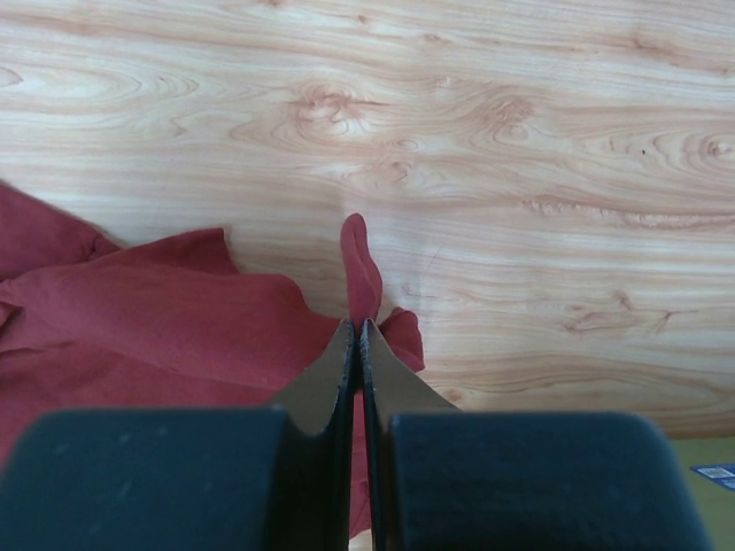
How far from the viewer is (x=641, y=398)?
13.05 inches

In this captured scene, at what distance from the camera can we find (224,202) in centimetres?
26.9

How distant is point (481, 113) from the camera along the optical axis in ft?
0.936

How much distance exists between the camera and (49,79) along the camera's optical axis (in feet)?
0.807

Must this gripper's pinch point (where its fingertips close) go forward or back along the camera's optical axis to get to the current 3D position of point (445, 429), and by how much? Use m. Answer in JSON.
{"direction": "back", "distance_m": 0.115}

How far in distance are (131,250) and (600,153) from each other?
1.006 feet

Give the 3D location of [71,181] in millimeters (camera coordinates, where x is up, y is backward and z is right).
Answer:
(53, -254, -168)

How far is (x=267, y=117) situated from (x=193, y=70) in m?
0.049

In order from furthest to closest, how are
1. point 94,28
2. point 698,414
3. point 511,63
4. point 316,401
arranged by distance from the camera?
point 698,414 → point 511,63 → point 94,28 → point 316,401

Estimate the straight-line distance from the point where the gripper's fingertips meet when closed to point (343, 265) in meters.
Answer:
0.138

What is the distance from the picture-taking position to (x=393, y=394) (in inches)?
3.42

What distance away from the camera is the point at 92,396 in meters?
0.274

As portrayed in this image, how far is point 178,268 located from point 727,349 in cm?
40.1

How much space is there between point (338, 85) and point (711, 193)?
0.277 metres

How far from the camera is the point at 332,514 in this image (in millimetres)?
65

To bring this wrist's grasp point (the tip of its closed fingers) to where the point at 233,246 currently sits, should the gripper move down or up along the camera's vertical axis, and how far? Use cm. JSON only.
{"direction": "up", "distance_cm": 3.7}

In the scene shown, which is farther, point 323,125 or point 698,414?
point 698,414

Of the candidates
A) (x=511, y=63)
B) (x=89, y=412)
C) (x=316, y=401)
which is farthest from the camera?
(x=511, y=63)

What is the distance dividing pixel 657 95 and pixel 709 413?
0.245m

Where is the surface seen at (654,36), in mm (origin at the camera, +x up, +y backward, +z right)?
(160, -296, 196)

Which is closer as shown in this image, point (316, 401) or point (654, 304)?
point (316, 401)

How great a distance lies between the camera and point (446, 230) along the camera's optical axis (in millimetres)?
292

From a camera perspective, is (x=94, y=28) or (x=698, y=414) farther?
(x=698, y=414)

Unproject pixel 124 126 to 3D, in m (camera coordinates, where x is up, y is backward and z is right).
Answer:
(0.085, -0.255, -0.138)

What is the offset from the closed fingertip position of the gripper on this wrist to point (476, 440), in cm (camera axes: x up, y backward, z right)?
(0.8, 11.6, 1.0)

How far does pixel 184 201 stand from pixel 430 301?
167 millimetres

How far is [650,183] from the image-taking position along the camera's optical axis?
0.310m
